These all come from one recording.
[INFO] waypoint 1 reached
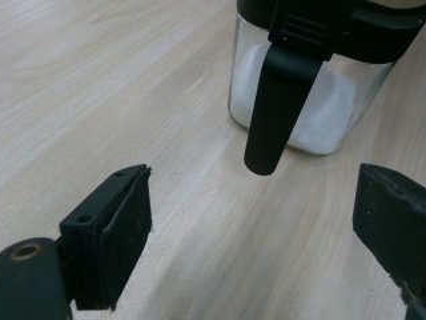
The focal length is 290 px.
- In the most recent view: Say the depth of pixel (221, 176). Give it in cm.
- 15.4 centimeters from the camera.
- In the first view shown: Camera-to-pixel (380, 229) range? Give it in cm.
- It's about 8.0 centimeters away.
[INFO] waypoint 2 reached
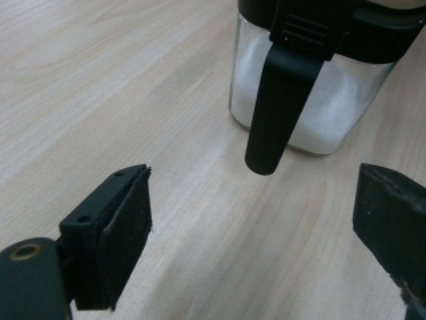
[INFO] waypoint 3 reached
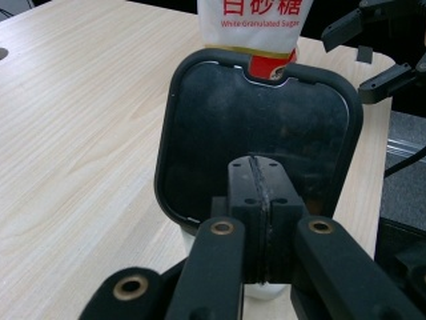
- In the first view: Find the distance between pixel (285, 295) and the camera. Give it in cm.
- 12.1 centimeters.
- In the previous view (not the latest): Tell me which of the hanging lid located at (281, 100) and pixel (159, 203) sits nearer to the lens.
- That would be the hanging lid located at (281, 100).
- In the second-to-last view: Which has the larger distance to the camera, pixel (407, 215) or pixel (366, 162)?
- Pixel (366, 162), by depth.
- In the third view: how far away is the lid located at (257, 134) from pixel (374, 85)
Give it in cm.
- It's about 16.0 centimeters.
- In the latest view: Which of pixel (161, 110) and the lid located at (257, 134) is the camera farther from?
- Pixel (161, 110) is further.
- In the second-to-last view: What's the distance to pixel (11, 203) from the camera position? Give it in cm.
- Maybe 14.2 centimeters.
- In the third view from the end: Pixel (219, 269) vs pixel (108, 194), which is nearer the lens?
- Pixel (108, 194), by the look of it.
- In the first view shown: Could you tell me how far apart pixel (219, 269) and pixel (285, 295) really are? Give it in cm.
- roughly 3.0 centimeters
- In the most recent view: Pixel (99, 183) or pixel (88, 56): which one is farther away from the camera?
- Pixel (88, 56) is further away.
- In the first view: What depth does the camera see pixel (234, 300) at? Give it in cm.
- Its depth is about 12.0 centimeters.
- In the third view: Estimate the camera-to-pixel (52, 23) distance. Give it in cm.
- 47.6 centimeters, roughly.
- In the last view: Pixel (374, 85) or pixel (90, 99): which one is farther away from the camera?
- Farther: pixel (90, 99)
